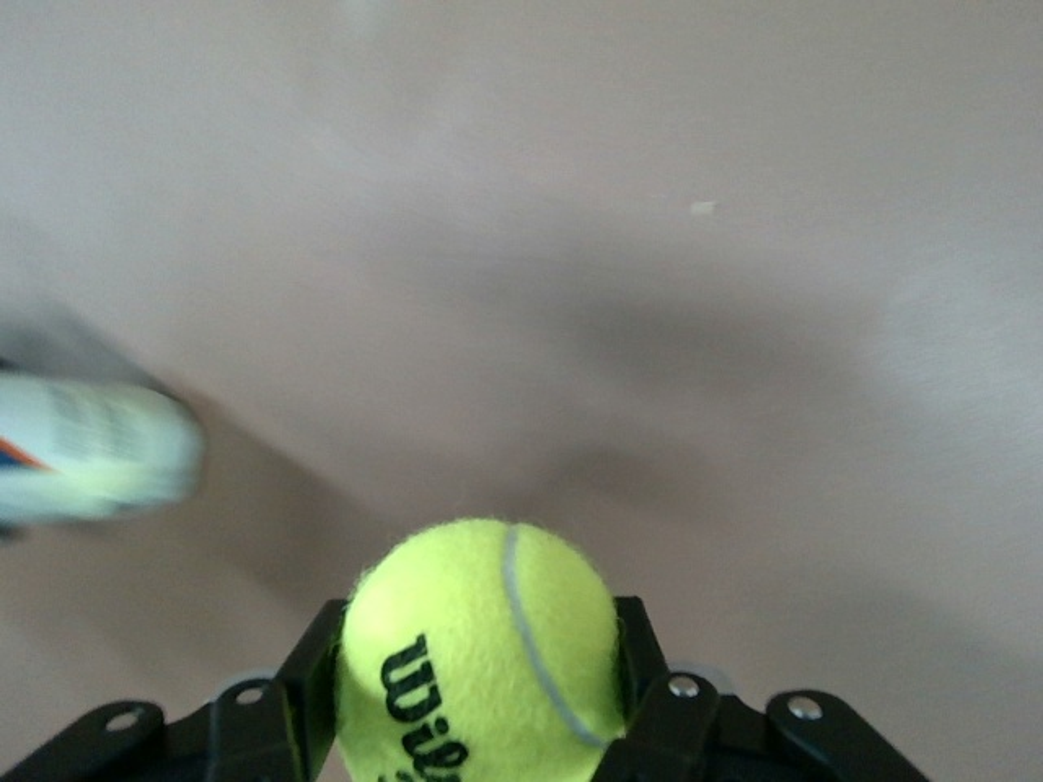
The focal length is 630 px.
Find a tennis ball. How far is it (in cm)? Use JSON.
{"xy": [476, 660], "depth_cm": 11.3}
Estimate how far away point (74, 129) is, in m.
0.407
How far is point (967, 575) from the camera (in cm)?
21.7
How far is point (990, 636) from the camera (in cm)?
21.6
